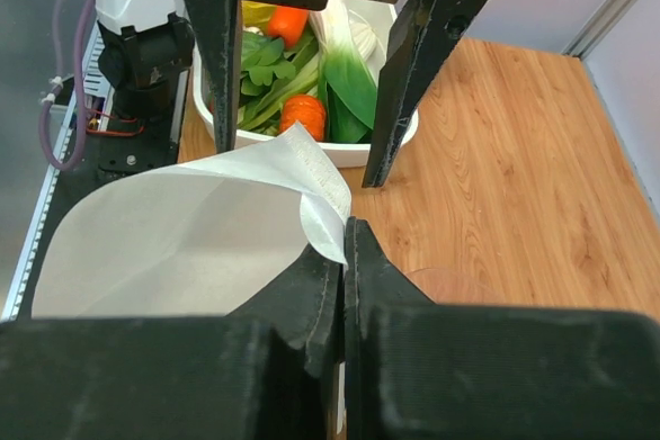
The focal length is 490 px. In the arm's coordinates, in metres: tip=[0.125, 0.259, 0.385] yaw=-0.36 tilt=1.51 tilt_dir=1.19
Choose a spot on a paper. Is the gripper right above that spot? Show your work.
Paper: pixel (181, 238)
Spot straight below the gripper: (325, 232)
Offset right in the image ≈ -0.042 m
Offset up in the image ≈ -0.001 m
Image right, in the arm's axes = (cos(yaw), sin(yaw)) = (cos(-0.36), sin(-0.36)) = (0.936, -0.352)
Image up, in the arm's axes = (-sin(yaw), cos(yaw)) = (0.352, 0.936)
Move = offset right · image right + offset up · image up = -0.042 · (0.936, -0.352) + (-0.001) · (0.352, 0.936) = (-0.040, 0.014) m
New position = tip + move = (0.125, 0.259) + (-0.040, 0.014) = (0.085, 0.273) m
Distance to move = √((-0.040)² + 0.014²) = 0.042 m
Lined up (within 0.02 m)? 0.042 ≥ 0.02, so no
